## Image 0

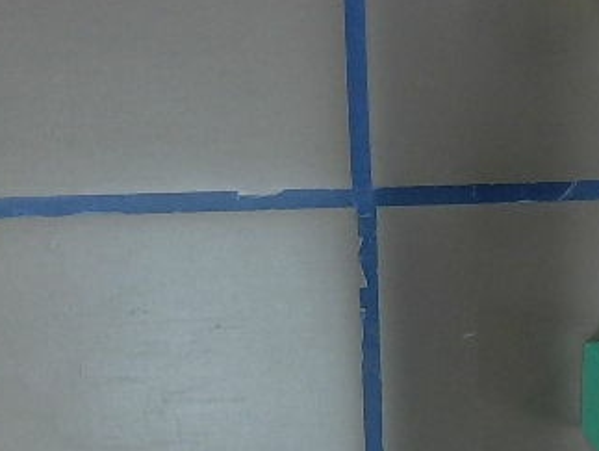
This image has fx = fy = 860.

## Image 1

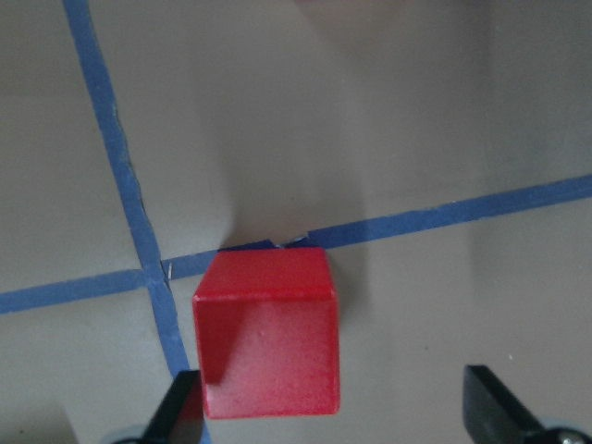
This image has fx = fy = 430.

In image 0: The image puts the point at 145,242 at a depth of 44.8 cm.
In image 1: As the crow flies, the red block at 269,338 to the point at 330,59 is 11.0 cm.
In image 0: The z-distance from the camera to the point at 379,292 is 44.3 cm.
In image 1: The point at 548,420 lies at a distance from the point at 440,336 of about 7.5 cm.
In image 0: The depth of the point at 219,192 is 44.1 cm.
